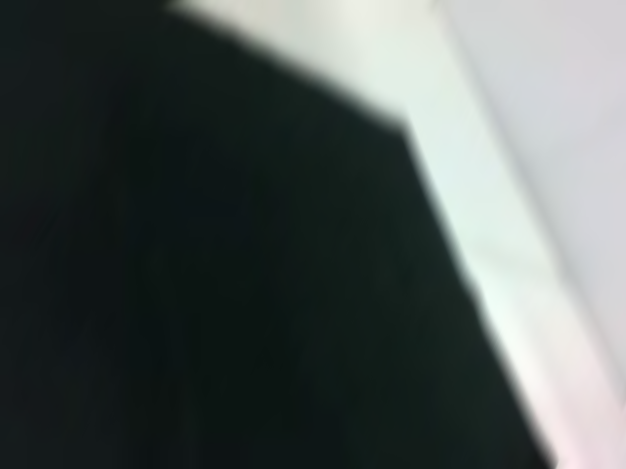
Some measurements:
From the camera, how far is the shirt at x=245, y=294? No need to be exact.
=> 35 cm
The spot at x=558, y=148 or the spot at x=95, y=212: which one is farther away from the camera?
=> the spot at x=558, y=148
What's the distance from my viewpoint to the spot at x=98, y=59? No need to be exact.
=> 36 cm
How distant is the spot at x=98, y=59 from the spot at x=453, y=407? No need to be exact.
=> 35 cm
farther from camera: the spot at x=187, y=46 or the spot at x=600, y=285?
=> the spot at x=600, y=285
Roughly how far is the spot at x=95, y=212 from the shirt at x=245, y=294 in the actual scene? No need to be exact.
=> 10 cm
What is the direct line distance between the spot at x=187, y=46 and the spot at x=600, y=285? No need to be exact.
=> 69 cm
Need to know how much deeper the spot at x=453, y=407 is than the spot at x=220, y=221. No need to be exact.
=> 9 cm
